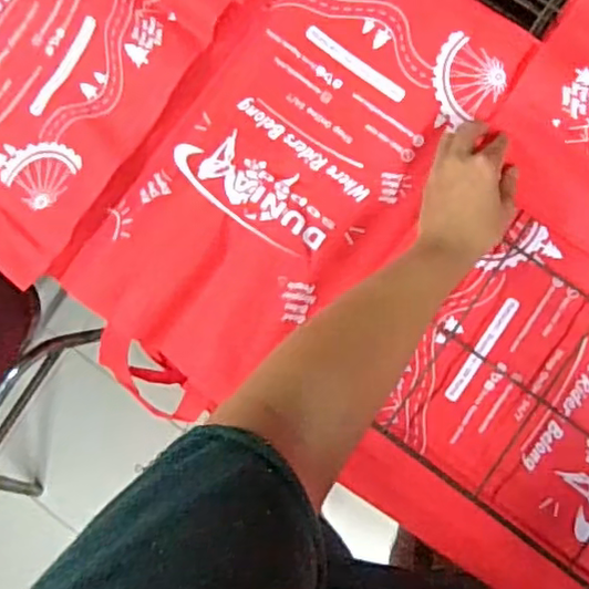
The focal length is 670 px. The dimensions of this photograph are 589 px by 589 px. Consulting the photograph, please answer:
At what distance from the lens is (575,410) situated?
59.3 cm

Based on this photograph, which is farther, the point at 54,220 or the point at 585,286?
the point at 54,220

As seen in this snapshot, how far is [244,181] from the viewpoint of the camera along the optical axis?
0.64 meters

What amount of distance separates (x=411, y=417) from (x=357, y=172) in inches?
9.35

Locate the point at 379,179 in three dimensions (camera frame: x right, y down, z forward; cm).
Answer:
(8.3, -10.9, 60.9)

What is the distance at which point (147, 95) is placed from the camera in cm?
65.6

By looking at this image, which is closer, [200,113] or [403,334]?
[403,334]

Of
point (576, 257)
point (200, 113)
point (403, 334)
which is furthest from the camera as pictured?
point (200, 113)

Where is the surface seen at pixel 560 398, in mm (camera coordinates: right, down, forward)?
(249, 94, 596)

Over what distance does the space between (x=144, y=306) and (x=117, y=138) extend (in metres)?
0.16

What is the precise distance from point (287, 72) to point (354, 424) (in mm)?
366

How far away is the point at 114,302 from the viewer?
68.7cm

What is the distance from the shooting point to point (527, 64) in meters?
0.57

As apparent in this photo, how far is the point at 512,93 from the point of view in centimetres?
57.3

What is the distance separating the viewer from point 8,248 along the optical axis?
0.69 metres

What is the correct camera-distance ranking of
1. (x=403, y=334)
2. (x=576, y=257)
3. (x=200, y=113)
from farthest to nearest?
(x=200, y=113) → (x=576, y=257) → (x=403, y=334)

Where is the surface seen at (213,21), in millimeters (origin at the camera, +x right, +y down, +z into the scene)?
(-72, -262, 633)

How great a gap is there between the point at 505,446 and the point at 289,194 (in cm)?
31.0

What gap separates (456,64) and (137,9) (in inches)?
12.22

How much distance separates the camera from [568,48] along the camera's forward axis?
0.56 metres

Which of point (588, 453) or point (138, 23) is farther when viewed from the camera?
point (138, 23)

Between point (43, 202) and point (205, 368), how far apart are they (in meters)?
0.23

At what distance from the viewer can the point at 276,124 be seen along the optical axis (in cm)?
63.3
